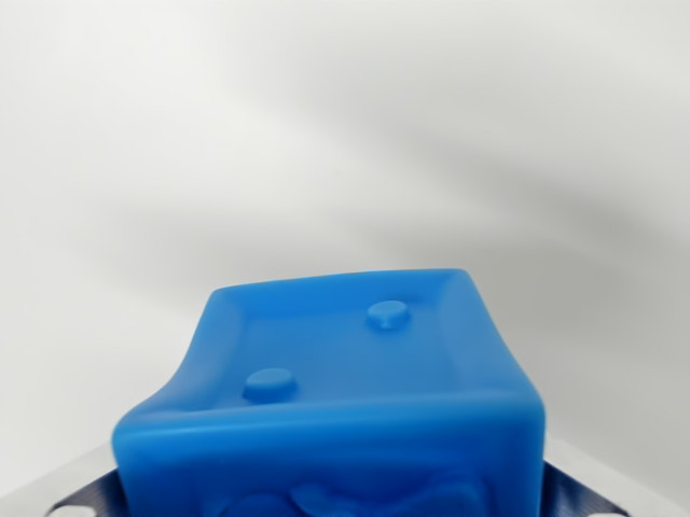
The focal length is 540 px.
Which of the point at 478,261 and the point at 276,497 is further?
the point at 478,261

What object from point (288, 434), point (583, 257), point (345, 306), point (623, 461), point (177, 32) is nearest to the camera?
point (288, 434)

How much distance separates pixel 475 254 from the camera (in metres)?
0.223

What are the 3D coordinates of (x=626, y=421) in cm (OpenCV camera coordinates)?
(12.1, 7.2, 24.4)

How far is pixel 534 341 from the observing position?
234mm

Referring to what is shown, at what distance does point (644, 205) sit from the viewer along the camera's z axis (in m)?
0.217

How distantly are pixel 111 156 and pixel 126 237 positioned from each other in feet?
0.106

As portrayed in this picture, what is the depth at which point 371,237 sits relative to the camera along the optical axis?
221mm

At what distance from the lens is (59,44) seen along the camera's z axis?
0.661 ft

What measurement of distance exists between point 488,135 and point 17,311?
20.6 cm

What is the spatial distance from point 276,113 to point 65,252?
0.341 feet

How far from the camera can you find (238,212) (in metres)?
0.219

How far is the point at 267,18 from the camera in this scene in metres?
0.198

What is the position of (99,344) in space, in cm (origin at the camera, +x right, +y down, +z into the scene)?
(-10.9, 3.6, 23.5)

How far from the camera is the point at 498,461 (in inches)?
2.98

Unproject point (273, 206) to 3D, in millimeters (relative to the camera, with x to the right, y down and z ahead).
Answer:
(-32, -22, 218)

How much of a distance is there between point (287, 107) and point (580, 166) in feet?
0.377

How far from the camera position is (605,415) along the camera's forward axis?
24.3cm

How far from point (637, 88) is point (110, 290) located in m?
0.221

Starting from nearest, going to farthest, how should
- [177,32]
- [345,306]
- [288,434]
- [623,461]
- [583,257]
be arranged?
[288,434] < [345,306] < [177,32] < [583,257] < [623,461]

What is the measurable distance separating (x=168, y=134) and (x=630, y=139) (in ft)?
0.577

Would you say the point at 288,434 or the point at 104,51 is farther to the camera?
the point at 104,51

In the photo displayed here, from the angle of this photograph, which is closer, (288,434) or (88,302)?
(288,434)
